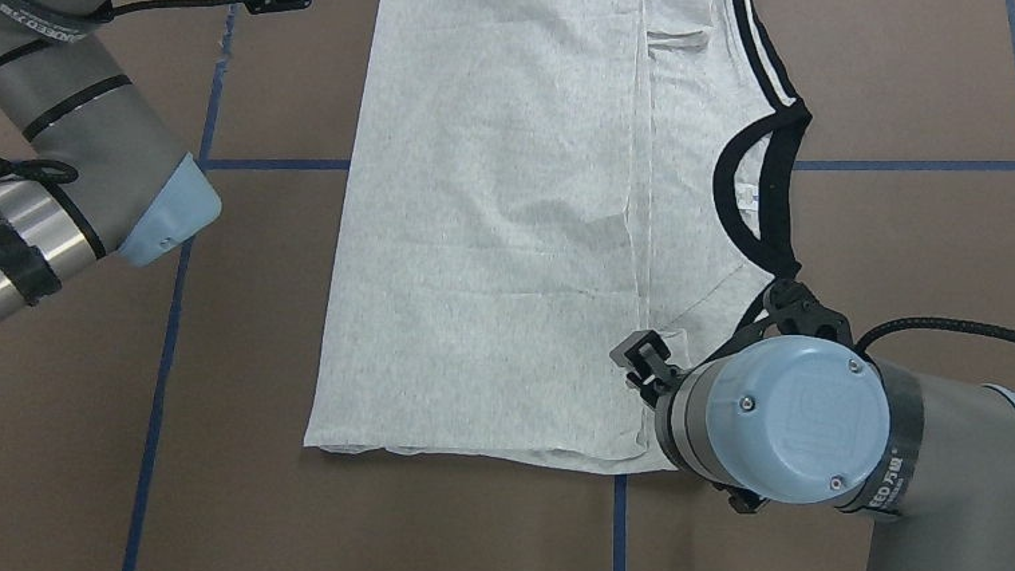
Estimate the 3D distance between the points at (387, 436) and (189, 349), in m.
0.202
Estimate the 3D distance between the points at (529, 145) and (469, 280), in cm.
14.7
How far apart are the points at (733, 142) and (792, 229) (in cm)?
10.5
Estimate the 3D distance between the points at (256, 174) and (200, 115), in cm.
8.6
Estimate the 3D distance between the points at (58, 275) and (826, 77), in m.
0.680
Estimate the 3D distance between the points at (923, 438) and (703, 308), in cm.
40.6
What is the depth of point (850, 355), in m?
0.430
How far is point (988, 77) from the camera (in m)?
0.939
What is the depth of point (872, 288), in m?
0.858
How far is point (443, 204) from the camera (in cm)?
87.5
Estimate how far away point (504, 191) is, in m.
0.886
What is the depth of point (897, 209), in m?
0.888
